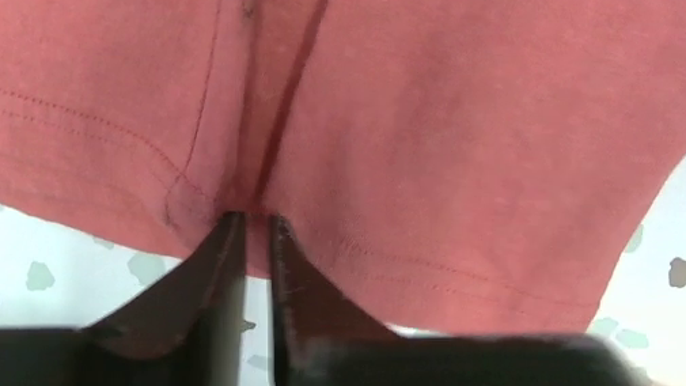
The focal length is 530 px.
sideways move to the cloth near (410, 30) (millimetres; positive means right): 41
tool tip to the cloth near (410, 30) along axis (millimetres): 33
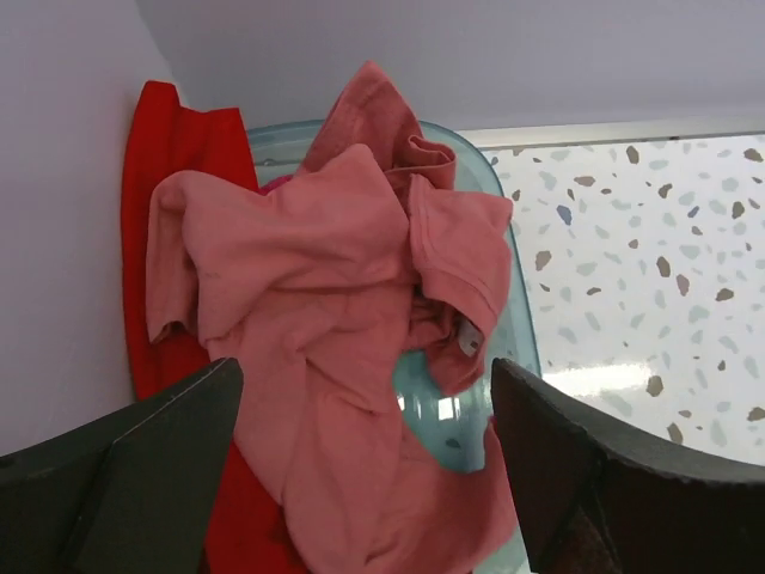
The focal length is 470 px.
sideways move to the pink cloth near (291, 281) (millimetres; count right as positive): -52
tool tip to the pink cloth near (291, 281) along axis (millimetres): 114
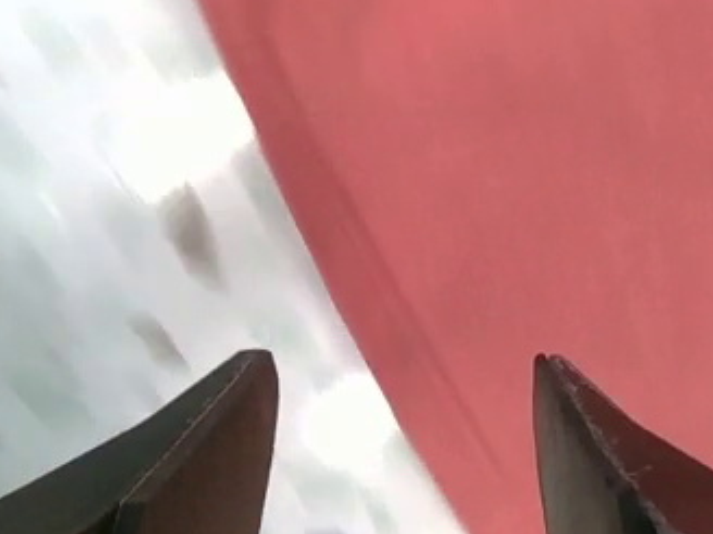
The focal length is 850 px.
sideways move to the pink cloth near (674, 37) (millimetres; count right as positive): 71
tool tip to the pink cloth along axis (millimetres): 112
